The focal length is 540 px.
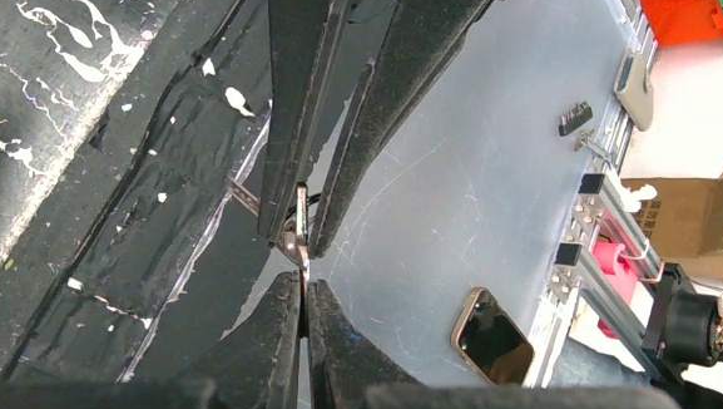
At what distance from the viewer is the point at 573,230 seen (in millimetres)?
724

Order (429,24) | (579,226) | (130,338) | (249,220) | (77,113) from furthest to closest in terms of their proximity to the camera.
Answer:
(579,226), (249,220), (130,338), (77,113), (429,24)

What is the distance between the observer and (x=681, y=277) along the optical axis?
33.10 inches

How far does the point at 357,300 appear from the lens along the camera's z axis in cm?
47.2

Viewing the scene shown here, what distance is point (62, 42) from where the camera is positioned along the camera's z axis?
0.30 meters

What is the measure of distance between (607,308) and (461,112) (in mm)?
371

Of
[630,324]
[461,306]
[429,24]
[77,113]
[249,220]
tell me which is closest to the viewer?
[429,24]

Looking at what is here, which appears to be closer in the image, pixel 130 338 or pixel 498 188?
pixel 130 338

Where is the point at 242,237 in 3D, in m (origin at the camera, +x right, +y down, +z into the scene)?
(-0.088, 0.025, 0.393)

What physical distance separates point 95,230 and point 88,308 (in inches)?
1.90

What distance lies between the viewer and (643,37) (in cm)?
85.2

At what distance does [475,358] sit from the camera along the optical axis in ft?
1.92

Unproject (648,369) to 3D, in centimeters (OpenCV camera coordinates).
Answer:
(42.7, 24.7, 83.9)

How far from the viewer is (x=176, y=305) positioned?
14.07 inches

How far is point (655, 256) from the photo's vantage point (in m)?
0.85

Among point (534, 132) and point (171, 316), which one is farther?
point (534, 132)

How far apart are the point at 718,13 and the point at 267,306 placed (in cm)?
264.7

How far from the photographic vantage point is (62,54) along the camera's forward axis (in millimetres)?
304

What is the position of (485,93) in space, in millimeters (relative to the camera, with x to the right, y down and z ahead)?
(131, -118, 596)

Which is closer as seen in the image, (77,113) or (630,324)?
(77,113)

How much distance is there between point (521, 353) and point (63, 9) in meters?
0.57

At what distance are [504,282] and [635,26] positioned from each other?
465 millimetres

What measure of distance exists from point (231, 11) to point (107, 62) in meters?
0.10
